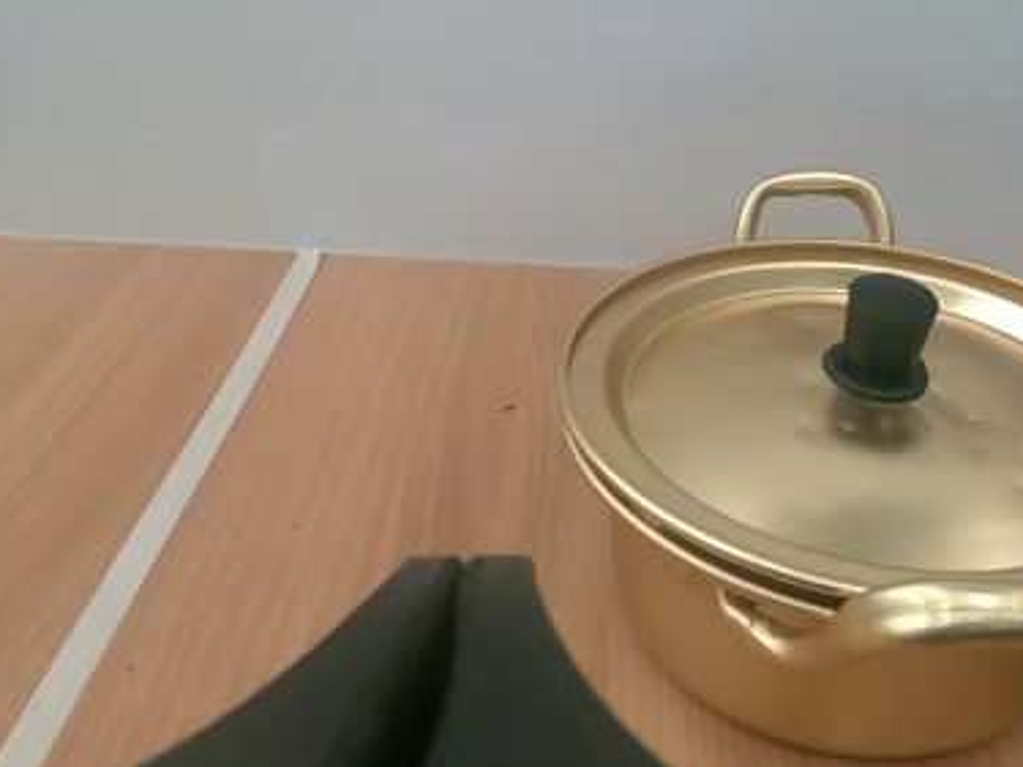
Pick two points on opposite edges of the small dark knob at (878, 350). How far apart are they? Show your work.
Actual size ≈ 3.2 cm
Opposite edges: (873, 399), (888, 274)
Size in pixels = √((888 − 873)² + (399 − 274)²) = 126 px
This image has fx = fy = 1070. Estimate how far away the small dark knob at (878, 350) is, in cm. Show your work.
Distance from the camera = focal length × actual size ÷ size in pixels = 1070 × 3.2 ÷ 126 = 27.2 cm
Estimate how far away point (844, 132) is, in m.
0.455
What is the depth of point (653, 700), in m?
0.284
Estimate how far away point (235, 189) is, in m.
0.484
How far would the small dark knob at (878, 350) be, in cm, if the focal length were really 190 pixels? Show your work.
Distance from the camera = focal length × actual size ÷ size in pixels = 190 × 3.2 ÷ 126 = 4.8 cm
